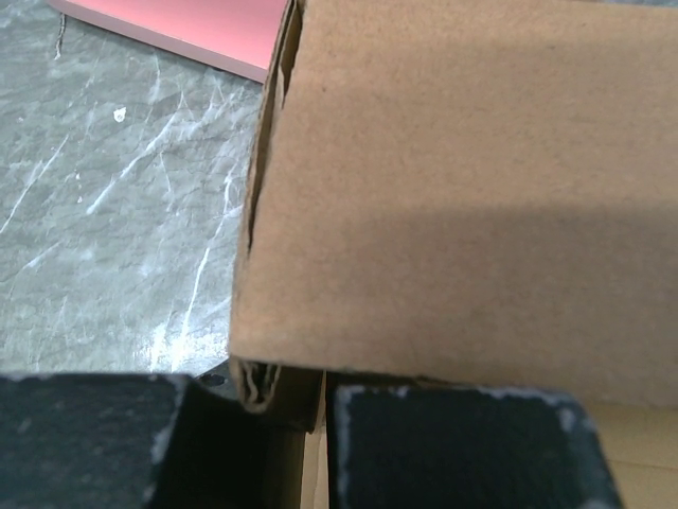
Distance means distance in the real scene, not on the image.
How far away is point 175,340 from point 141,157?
0.117 m

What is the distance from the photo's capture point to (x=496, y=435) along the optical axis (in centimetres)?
3.1

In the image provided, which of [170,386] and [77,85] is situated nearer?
[170,386]

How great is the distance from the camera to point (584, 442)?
3.1 centimetres

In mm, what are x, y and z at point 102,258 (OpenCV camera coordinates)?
(-137, 1, 239)

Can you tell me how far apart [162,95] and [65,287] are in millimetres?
134

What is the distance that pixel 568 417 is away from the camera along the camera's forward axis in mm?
32

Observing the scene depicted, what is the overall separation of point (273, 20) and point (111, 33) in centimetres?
12.3

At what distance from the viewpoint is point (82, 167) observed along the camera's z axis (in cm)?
25.5

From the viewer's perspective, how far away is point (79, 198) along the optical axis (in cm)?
24.9

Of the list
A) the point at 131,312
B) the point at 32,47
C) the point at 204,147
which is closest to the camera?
the point at 131,312

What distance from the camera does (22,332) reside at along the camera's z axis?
228 millimetres

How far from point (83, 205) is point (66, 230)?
0.059 ft

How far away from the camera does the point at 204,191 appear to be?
0.250 metres

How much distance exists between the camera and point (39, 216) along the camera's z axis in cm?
24.6

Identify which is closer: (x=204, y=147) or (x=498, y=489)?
(x=498, y=489)

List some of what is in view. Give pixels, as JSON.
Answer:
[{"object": "folded cardboard wall", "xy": [455, 191]}]

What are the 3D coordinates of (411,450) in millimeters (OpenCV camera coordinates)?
(5, 14, 31)
